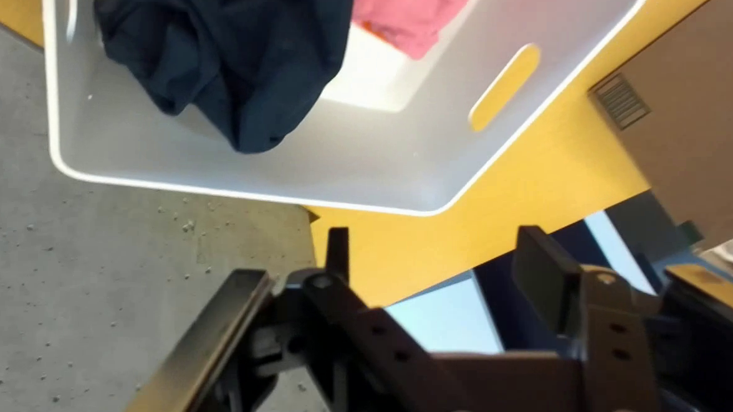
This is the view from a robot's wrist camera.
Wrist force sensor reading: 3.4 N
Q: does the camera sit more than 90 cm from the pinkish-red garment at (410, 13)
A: No.
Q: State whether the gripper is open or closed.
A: The gripper is open.
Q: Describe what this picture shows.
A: A robot gripper is near a white plastic bin holding dark and pink cloth, with a yellow surface, a grey concrete-like floor and a cardboard box around it.
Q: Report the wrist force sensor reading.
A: The wrist force sensor reads 3.4 N.
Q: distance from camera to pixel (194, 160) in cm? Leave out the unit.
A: 40.7
